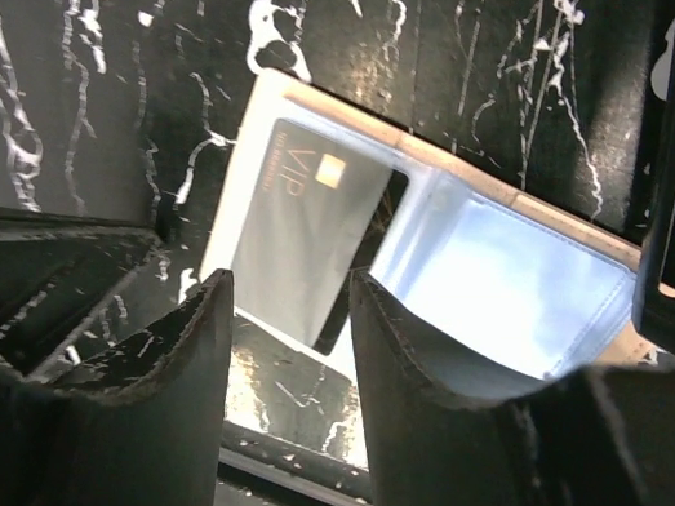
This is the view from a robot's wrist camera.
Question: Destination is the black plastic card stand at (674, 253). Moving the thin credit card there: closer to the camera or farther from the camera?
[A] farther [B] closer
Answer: [B]

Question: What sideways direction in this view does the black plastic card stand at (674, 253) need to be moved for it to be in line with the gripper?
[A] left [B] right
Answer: [A]

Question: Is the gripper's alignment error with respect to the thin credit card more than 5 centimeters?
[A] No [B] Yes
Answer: [A]

